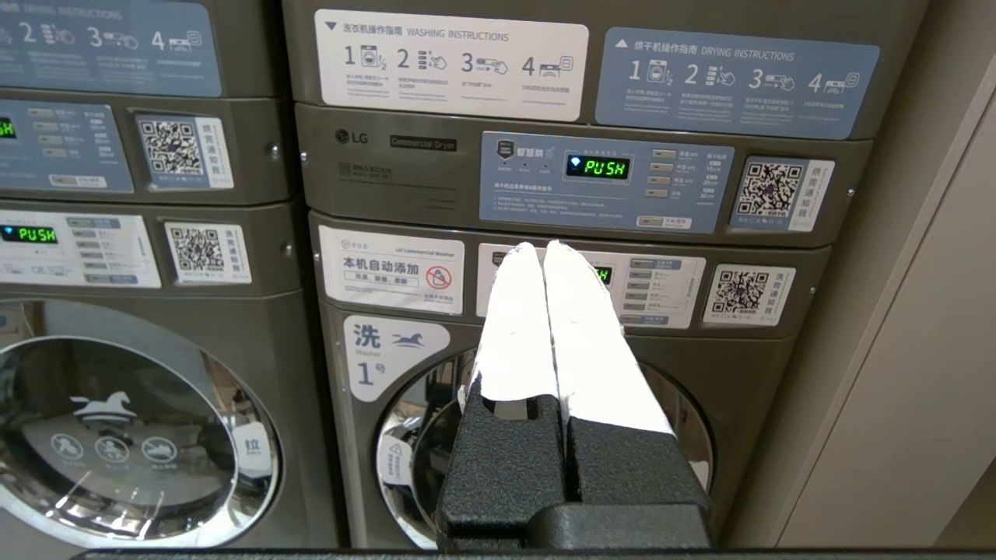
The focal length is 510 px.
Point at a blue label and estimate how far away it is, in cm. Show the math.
Position in the image: (706, 82)
Edges: (600, 75), (864, 93)
Size in pixels = sqrt((864 - 600)**2 + (93 - 75)**2) = 265 px
True size ~ 28.5 cm
Distance = focal length * true size / size in pixels = 510 * 28.5 / 265 = 54.8 cm
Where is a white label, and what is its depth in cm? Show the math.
Position in the image: (451, 64)
Edges: (318, 57), (584, 73)
Size in pixels = sqrt((584 - 318)**2 + (73 - 57)**2) = 266 px
True size ~ 28.2 cm
Distance = focal length * true size / size in pixels = 510 * 28.2 / 266 = 54.1 cm
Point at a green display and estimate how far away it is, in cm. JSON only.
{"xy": [26, 236], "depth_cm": 64.6}
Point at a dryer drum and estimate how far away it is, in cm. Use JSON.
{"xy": [420, 421], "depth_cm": 76.7}
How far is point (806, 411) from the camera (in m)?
0.774
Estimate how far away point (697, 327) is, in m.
0.672
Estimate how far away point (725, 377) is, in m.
0.718
